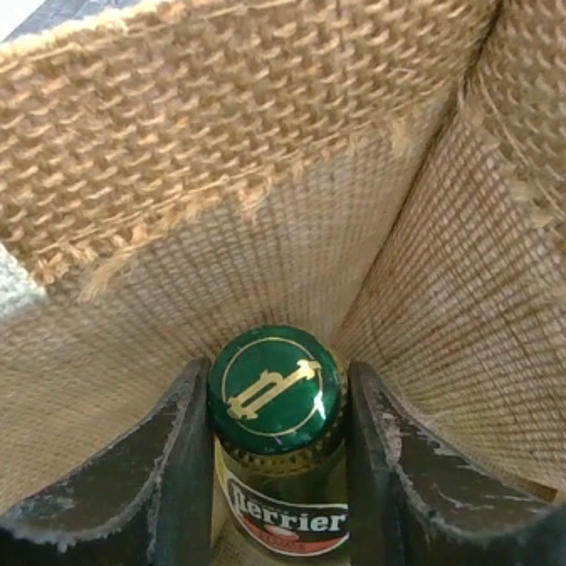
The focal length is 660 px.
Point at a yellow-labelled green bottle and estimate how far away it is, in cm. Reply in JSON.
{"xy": [276, 383], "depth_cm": 11.9}
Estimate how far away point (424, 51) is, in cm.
7.7
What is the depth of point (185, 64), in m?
0.066
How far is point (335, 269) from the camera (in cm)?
13.7
